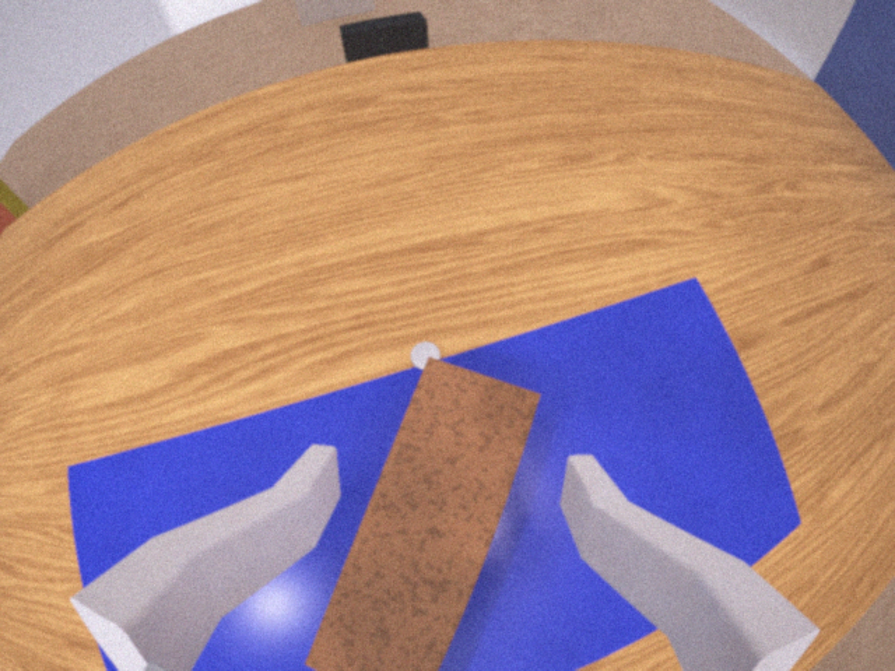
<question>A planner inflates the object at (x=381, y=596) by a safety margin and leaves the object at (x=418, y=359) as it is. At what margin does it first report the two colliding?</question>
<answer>0.5 centimetres</answer>
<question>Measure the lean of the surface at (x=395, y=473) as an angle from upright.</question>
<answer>90°</answer>
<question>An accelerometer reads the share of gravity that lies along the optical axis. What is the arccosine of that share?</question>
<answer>24°</answer>
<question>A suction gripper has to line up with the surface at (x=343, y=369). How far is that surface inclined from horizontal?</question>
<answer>0°</answer>
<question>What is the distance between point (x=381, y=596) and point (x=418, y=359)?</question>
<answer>15.7 centimetres</answer>
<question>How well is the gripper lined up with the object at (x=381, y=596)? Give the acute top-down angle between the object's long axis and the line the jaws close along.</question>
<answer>72°</answer>
